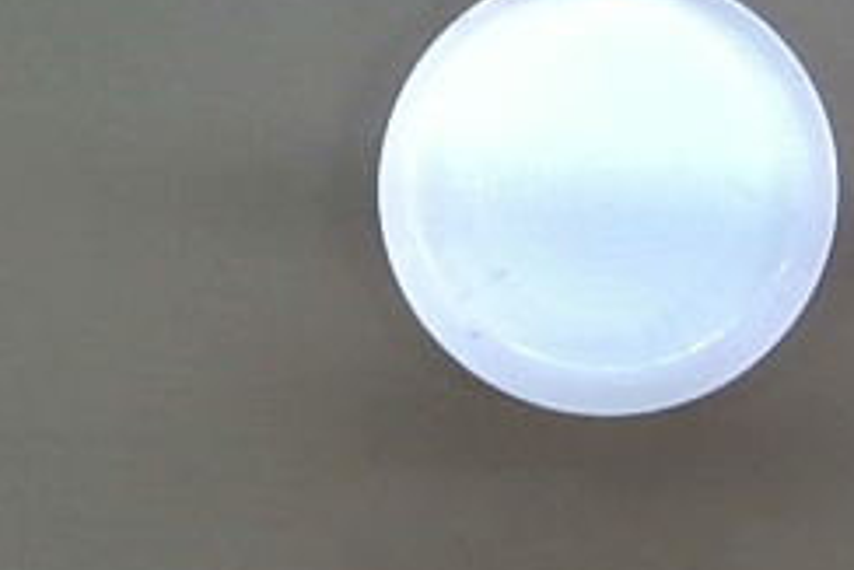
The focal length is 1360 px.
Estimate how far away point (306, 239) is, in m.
0.564
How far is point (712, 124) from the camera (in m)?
0.553
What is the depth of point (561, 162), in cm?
55.7
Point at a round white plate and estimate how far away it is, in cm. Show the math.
Location: (607, 162)
Endpoints: (448, 30), (768, 349)
Apparent span = √((768 - 448)² + (349 - 30)²) = 452 px
True span ≈ 18.4 cm
Depth = focal length × true span / apparent span = 1360 × 18.4 / 452 = 55.4 cm
